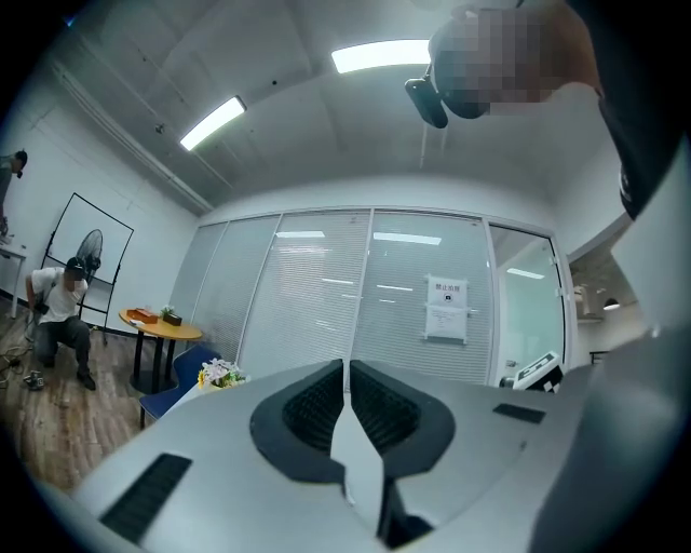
Q: in the picture how much farther away pixel [395, 139] is than pixel [362, 349]
a. 3 ft b. 2 ft
A: b. 2 ft
Q: What is the Euclidean distance between pixel [465, 346] and pixel [363, 132]?
a. 9 ft b. 13 ft c. 26 ft d. 18 ft
A: a. 9 ft
Q: is pixel [376, 187] more distant from the lens than pixel [402, 226]
a. No b. Yes
A: b. Yes
Q: Can you estimate how far pixel [376, 187] is from pixel [362, 349]?
a. 5 ft b. 3 ft
A: a. 5 ft
Q: Out of pixel [363, 132] and pixel [465, 346], which one is the farther away?
a. pixel [465, 346] b. pixel [363, 132]
A: b. pixel [363, 132]
